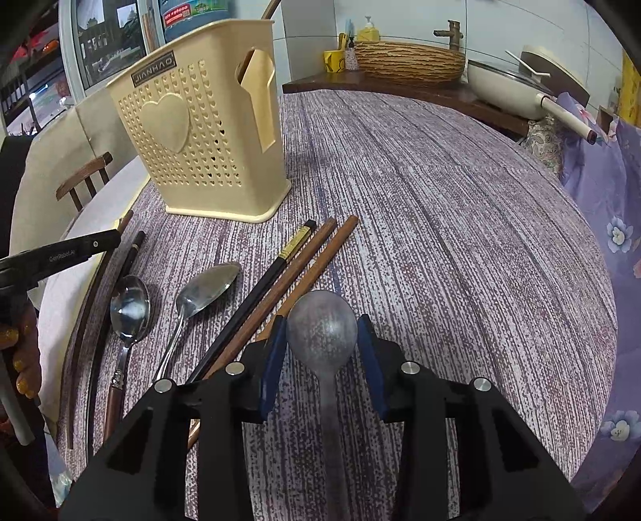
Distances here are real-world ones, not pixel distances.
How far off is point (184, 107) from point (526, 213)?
30.8cm

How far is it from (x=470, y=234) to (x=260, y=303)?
0.164m

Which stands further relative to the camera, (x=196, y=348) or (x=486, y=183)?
(x=486, y=183)

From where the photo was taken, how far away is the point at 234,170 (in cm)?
16.0

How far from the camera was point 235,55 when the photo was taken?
0.325 ft

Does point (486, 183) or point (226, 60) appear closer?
point (226, 60)

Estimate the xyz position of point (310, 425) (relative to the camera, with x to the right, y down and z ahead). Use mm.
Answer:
(-5, 80, 98)

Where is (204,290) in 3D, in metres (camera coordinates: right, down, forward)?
(-0.074, 0.020, 0.142)

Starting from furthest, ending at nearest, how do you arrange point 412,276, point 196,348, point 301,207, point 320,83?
1. point 320,83
2. point 301,207
3. point 412,276
4. point 196,348

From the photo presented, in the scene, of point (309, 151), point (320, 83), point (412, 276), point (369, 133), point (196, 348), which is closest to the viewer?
point (196, 348)

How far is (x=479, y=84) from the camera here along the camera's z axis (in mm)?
443

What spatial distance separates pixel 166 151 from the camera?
6.26 inches

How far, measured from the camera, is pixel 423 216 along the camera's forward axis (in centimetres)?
18.5

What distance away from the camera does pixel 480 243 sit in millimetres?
163

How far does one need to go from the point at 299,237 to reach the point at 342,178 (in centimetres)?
9.0

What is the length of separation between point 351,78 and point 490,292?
2.716ft

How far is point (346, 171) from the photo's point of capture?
236 millimetres

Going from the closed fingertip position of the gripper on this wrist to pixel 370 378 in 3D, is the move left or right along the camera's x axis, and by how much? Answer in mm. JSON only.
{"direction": "right", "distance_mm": 18}

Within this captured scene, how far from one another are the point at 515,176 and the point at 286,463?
0.358 m

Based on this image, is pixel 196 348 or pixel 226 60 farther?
pixel 196 348

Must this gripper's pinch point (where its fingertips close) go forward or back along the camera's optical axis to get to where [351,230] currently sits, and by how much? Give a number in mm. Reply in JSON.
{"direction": "forward", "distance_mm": 50}

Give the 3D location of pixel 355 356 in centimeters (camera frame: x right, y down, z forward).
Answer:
(1.8, 5.1, 12.1)

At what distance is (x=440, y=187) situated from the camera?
21.1 cm

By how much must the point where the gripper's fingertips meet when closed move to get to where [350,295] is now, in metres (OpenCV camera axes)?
(0.016, -0.015, 0.016)

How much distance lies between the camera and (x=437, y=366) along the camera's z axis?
11.1cm

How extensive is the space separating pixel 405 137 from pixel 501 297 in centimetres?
24.8

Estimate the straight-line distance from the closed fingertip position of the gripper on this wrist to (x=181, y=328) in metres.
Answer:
0.087
